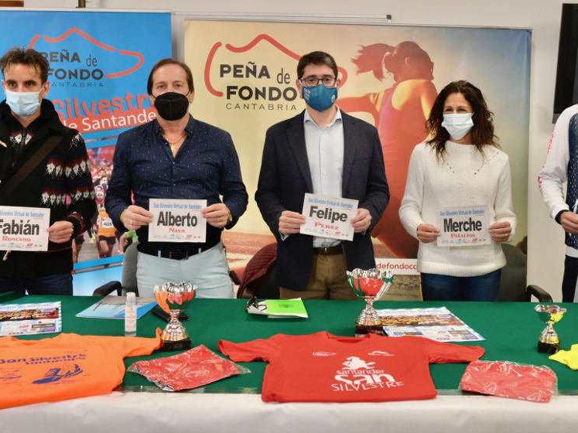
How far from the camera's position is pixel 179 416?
4.93 ft

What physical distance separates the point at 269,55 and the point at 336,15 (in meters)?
0.60

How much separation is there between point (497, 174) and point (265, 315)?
1.38m

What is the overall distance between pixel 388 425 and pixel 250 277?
7.40 feet

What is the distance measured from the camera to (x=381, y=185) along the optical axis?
2.97 meters

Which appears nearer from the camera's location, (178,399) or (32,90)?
(178,399)

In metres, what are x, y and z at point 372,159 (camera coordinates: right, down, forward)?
(0.41, -0.28, 2.97)

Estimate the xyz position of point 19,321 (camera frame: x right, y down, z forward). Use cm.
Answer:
(-95, 37, 221)

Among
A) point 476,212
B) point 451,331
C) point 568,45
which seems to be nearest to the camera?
point 451,331

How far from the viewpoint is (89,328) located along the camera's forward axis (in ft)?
6.98

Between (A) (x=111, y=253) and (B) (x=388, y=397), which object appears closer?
(B) (x=388, y=397)

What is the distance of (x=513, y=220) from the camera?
9.36 feet

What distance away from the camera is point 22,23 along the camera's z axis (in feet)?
14.5

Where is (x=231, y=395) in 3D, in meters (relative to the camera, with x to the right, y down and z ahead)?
(-0.14, 0.45, 1.55)

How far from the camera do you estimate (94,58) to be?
4439 millimetres

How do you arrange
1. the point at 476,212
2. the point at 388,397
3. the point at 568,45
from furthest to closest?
the point at 568,45, the point at 476,212, the point at 388,397

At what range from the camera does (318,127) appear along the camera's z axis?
298 cm

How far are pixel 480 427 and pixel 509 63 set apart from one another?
359 cm

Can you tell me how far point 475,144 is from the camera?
116 inches

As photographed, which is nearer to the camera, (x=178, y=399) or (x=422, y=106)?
(x=178, y=399)

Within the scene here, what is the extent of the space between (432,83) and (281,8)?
1.26m

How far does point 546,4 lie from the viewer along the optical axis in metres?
4.50

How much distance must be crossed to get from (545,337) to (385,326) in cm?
52
